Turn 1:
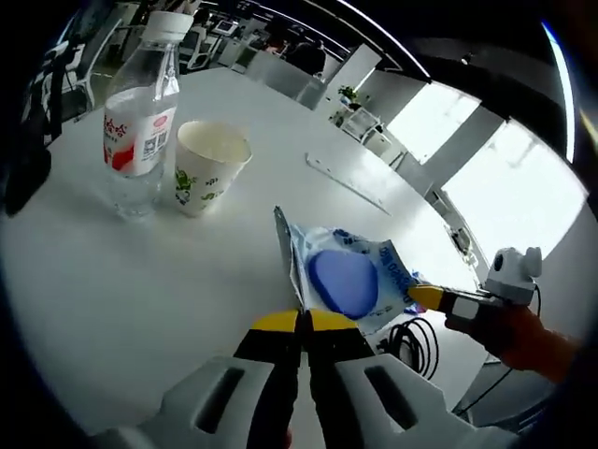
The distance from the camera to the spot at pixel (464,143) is 2.147 m.
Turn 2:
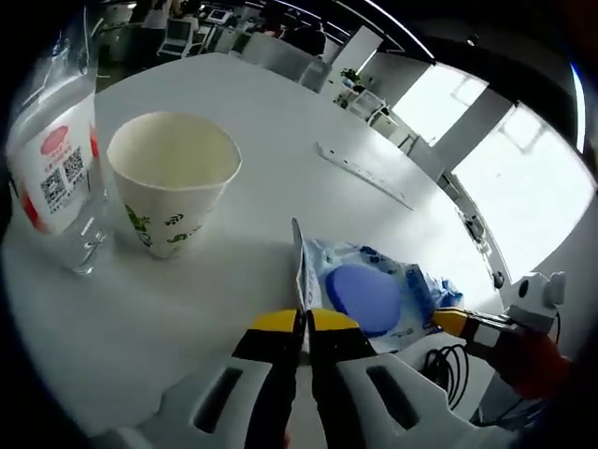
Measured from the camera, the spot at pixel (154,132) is 0.082 m away.
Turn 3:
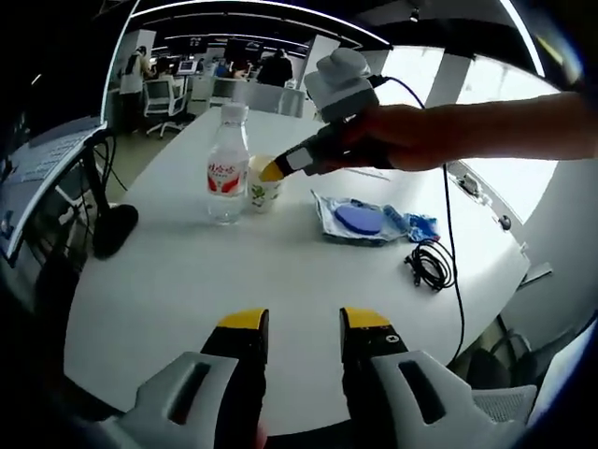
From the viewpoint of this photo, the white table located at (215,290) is 0.207 m away.
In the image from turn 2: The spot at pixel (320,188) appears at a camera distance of 0.269 m.
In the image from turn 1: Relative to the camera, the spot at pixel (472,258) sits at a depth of 1.259 m.
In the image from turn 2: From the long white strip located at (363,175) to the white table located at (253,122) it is 0.237 m.
